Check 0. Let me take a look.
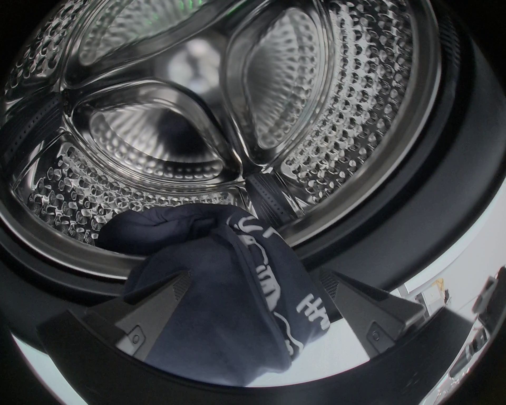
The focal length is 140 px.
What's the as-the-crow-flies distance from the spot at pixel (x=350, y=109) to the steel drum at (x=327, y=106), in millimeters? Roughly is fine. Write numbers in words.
Forty-six millimetres

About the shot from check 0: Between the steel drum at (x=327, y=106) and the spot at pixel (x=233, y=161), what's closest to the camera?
The steel drum at (x=327, y=106)

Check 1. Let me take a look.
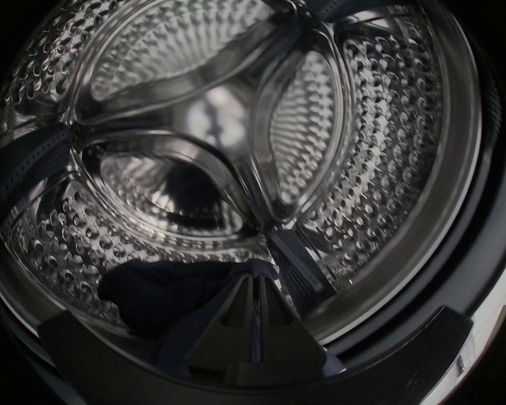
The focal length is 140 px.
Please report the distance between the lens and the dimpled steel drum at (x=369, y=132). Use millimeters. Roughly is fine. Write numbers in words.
One hundred sixty millimetres

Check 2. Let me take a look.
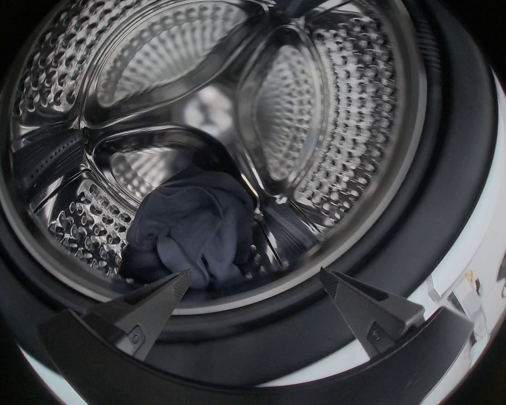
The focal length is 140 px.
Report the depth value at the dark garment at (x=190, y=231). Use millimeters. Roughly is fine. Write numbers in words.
One hundred thirty-one millimetres

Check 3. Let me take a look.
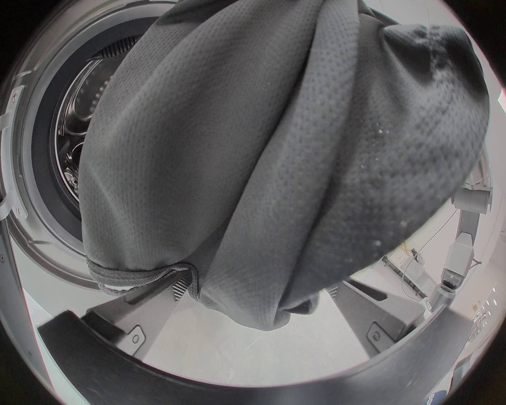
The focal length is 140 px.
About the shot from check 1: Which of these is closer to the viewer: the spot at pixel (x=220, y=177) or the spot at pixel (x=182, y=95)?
The spot at pixel (x=182, y=95)

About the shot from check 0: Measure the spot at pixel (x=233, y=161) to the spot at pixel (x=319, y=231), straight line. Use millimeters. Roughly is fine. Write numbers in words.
Two hundred eighteen millimetres

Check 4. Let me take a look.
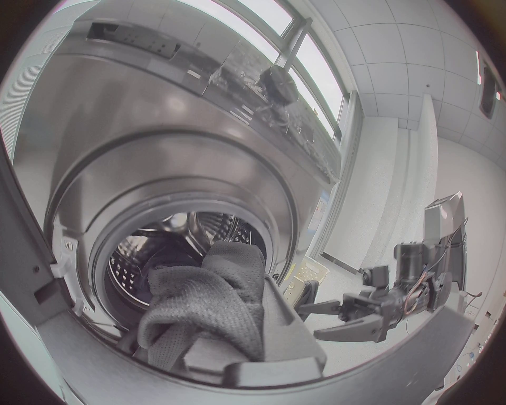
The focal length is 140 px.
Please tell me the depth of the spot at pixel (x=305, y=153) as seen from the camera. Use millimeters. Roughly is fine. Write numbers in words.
Two hundred thirty-two millimetres

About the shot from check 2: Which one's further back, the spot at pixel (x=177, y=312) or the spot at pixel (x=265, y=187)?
The spot at pixel (x=265, y=187)

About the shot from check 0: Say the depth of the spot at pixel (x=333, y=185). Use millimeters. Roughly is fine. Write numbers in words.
One hundred ninety-four millimetres

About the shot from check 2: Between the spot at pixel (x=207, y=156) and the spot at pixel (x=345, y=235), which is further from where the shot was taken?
The spot at pixel (x=207, y=156)

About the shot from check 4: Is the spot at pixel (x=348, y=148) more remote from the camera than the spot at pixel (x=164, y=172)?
Yes

